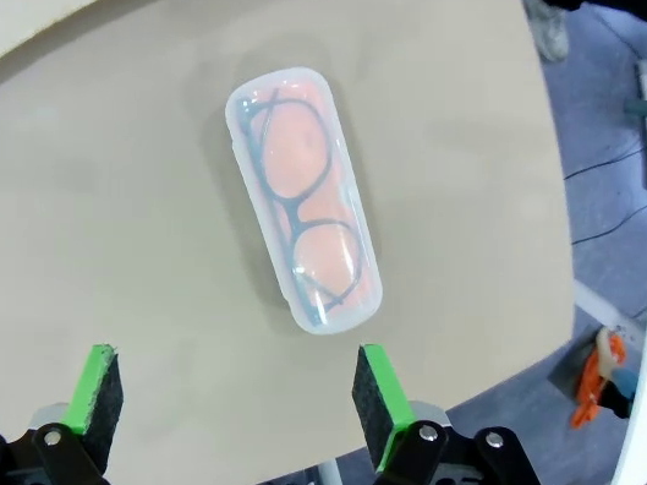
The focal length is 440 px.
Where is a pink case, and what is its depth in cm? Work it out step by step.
Position in the image: (303, 200)
Opposite edges: (269, 74), (342, 331)
Span in the image = sqrt((342 - 269)**2 + (331 - 74)**2) = 267 px
Actual span ~ 17.0 cm
Distance = focal length * actual span / span in the image = 440 * 17.0 / 267 = 28.0 cm
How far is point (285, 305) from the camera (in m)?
0.298
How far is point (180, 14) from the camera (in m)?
0.231
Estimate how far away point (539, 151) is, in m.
0.278
